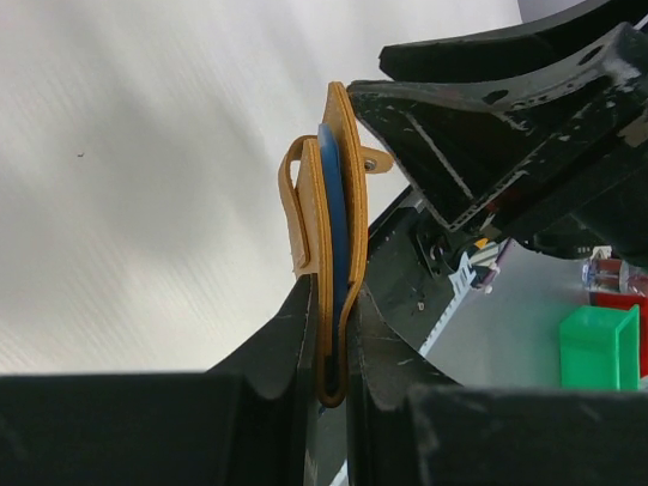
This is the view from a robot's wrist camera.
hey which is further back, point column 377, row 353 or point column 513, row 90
point column 513, row 90
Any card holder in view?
yes
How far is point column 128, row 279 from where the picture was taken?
roughly 0.252 m
